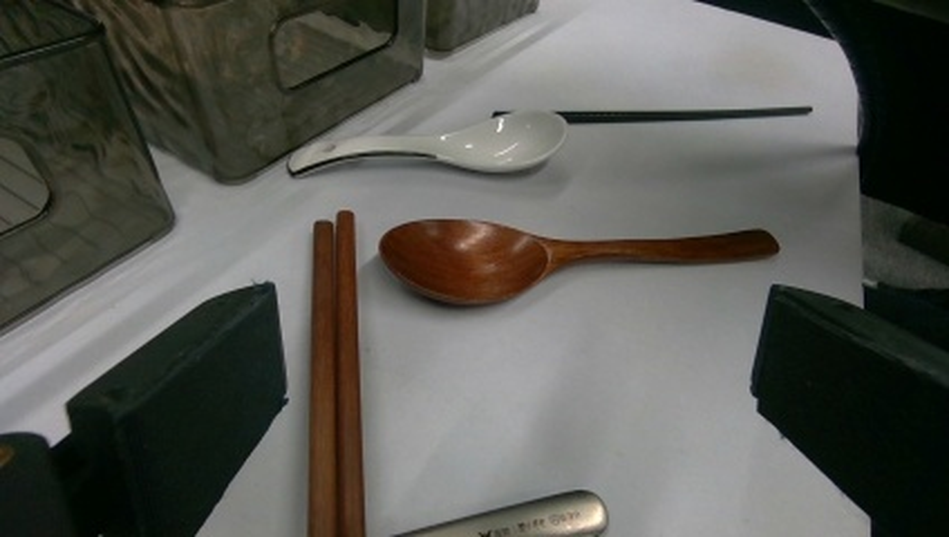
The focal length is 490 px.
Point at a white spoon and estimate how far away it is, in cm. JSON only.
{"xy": [504, 144], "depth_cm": 24.7}
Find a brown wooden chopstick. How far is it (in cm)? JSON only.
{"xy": [348, 307], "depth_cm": 16.9}
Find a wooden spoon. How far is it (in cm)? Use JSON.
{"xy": [468, 262], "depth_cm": 18.4}
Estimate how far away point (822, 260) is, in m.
0.237
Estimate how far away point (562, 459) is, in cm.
15.3
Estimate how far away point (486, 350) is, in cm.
17.7
